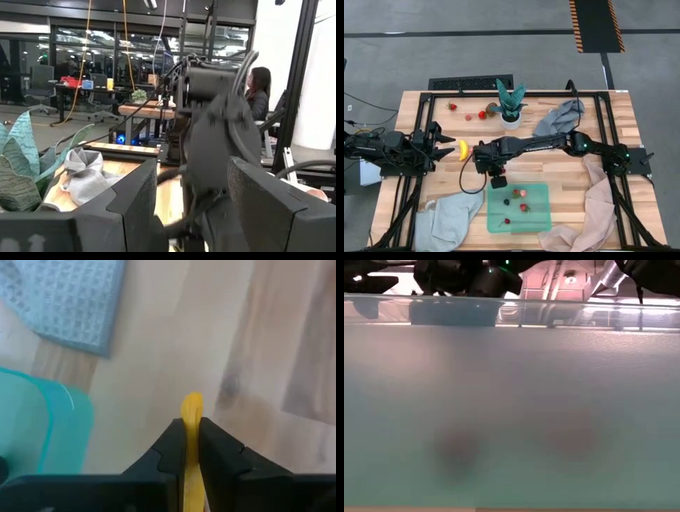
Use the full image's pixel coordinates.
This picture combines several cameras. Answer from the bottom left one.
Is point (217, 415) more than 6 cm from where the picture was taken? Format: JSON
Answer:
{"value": true}
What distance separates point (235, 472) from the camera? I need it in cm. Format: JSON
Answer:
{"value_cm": 6.2}
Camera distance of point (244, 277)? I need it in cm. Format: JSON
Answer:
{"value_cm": 15.7}
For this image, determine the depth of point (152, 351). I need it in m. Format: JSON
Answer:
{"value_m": 0.160}
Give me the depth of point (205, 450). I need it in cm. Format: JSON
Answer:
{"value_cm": 9.0}
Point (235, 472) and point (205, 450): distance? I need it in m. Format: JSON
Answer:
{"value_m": 0.028}
